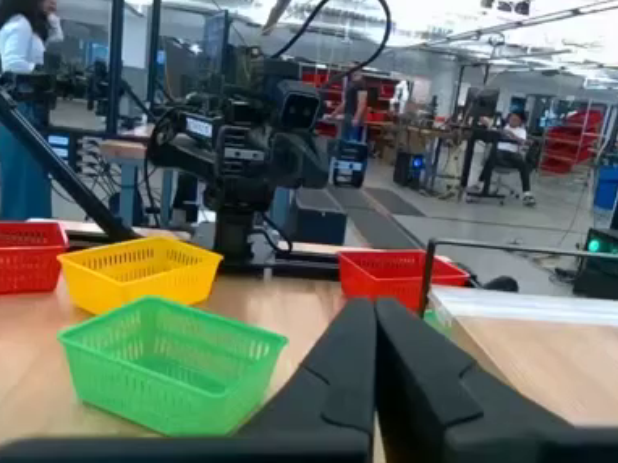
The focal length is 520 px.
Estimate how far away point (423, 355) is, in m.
0.078
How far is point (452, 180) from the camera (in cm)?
462.2
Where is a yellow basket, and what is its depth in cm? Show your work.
Pixel: (172, 274)
Opposite edges: (67, 281), (217, 265)
Size in the image = sqrt((217 - 67)^2 + (281 - 265)^2) = 151 px
True size ≈ 16.6 cm
Distance = focal length * true size / size in the image = 520 * 16.6 / 151 = 57.2 cm
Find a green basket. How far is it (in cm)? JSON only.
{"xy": [136, 344], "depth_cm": 48.8}
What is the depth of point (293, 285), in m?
0.748
